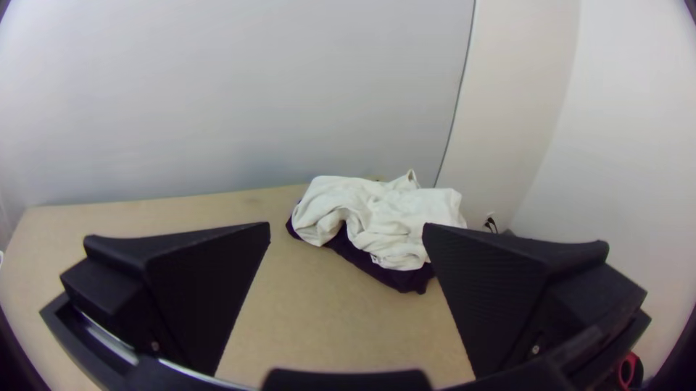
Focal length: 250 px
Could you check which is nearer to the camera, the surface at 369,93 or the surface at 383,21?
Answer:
The surface at 383,21.
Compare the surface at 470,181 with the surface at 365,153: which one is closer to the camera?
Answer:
The surface at 365,153.
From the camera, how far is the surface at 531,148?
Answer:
About 1.043 m.
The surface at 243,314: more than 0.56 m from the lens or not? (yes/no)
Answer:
No.
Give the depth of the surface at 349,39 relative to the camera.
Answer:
About 0.490 m.
